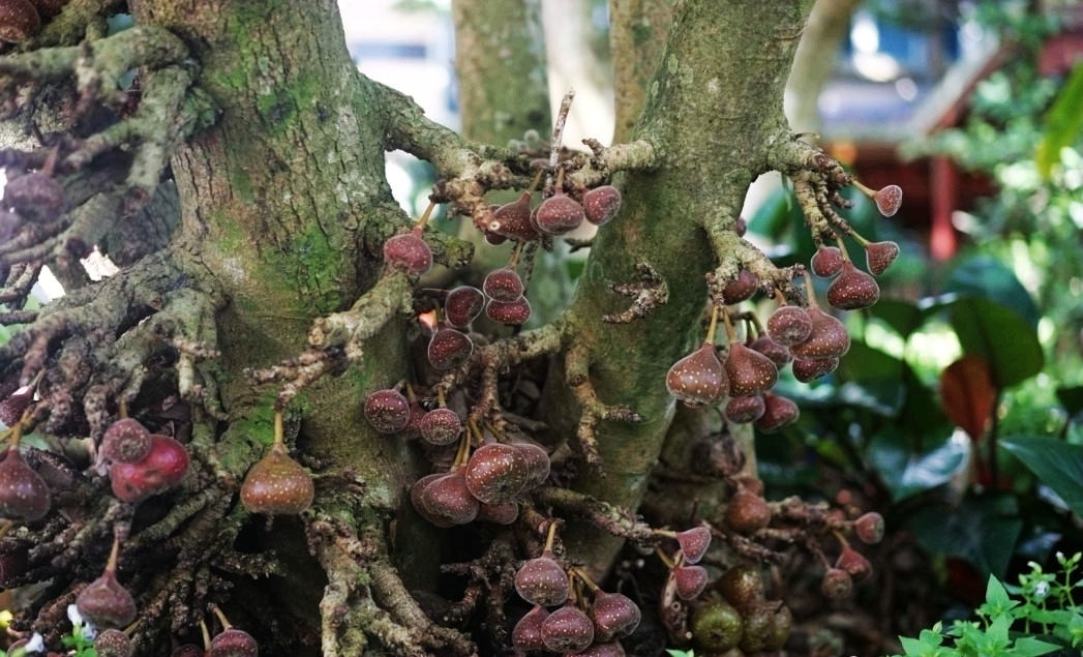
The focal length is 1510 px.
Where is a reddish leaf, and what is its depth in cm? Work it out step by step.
Pixel: (968, 394)
Edges: (964, 356), (974, 439)
Apparent size = √((974 - 964)² + (439 - 356)²) = 84 px
Real size ≈ 10.3 cm
Depth = focal length × real size / apparent size = 1510 × 10.3 / 84 = 185.2 cm
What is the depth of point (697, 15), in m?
1.097
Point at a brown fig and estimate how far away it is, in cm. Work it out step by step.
Pixel: (107, 601)
Edges: (110, 627), (114, 546)
Apparent size = √((114 - 110)² + (627 - 546)²) = 81 px
Real size ≈ 5.2 cm
Depth = focal length × real size / apparent size = 1510 × 5.2 / 81 = 96.9 cm
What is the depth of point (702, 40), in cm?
109.4
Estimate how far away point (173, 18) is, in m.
1.058
